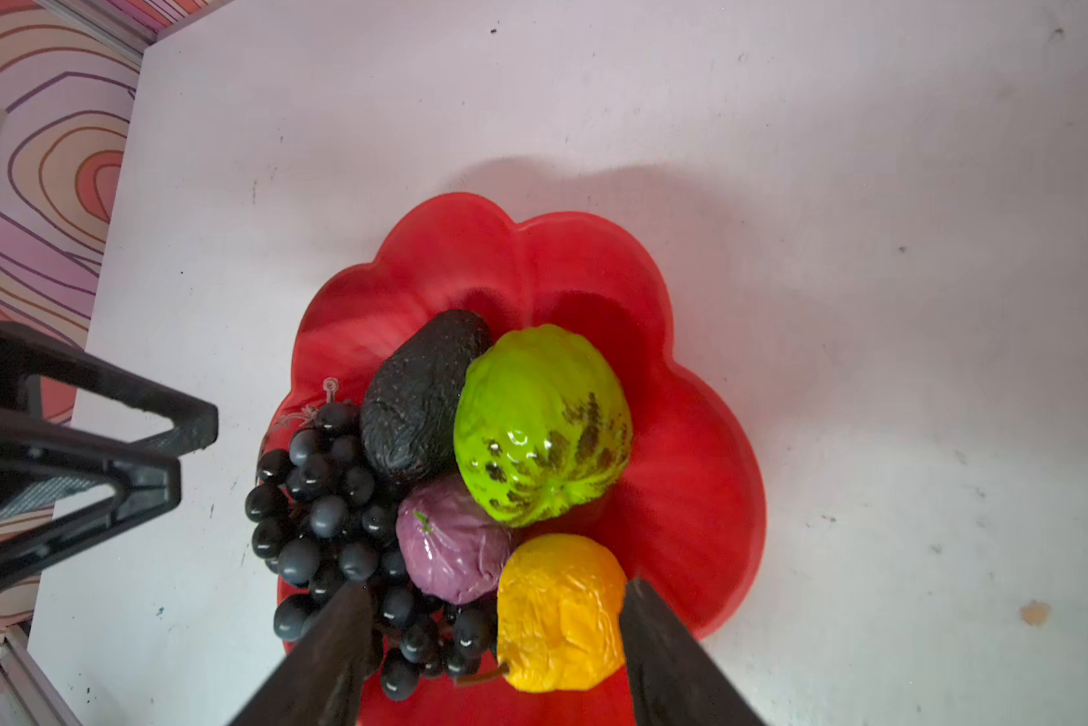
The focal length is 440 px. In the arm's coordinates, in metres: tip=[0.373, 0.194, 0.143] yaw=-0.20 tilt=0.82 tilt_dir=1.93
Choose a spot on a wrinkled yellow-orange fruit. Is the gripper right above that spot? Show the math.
Wrinkled yellow-orange fruit: pixel (562, 612)
Spot straight below the gripper: (623, 522)
Error right in the picture ≈ -0.013 m
Error up in the picture ≈ -0.024 m
Picture right, in the arm's axes = (cos(yaw), sin(yaw)) = (cos(-0.20), sin(-0.20)) = (0.980, -0.199)
Picture up, in the arm's axes = (-sin(yaw), cos(yaw)) = (0.199, 0.980)
Move = error right * picture right + error up * picture up = -0.013 * (0.980, -0.199) + (-0.024) * (0.199, 0.980) = (-0.018, -0.021) m
Goal = tip + move = (0.373, 0.194) + (-0.018, -0.021) = (0.355, 0.173) m
Length of the move = sqrt((-0.018)^2 + (-0.021)^2) = 0.028 m
Lined up (within 0.02 m)? 0.028 >= 0.02, so no
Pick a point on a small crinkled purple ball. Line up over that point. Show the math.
Small crinkled purple ball: pixel (449, 540)
Spot straight below the gripper: (623, 522)
Error right in the picture ≈ -0.064 m
Error up in the picture ≈ -0.006 m
Picture right, in the arm's axes = (cos(yaw), sin(yaw)) = (cos(-0.20), sin(-0.20)) = (0.980, -0.199)
Picture up, in the arm's axes = (-sin(yaw), cos(yaw)) = (0.199, 0.980)
Move = error right * picture right + error up * picture up = -0.064 * (0.980, -0.199) + (-0.006) * (0.199, 0.980) = (-0.064, 0.007) m
Goal = tip + move = (0.373, 0.194) + (-0.064, 0.007) = (0.309, 0.201) m
Length of the move = sqrt((-0.064)^2 + 0.007^2) = 0.064 m
Already lined up (within 0.02 m)? 0.064 >= 0.02, so no
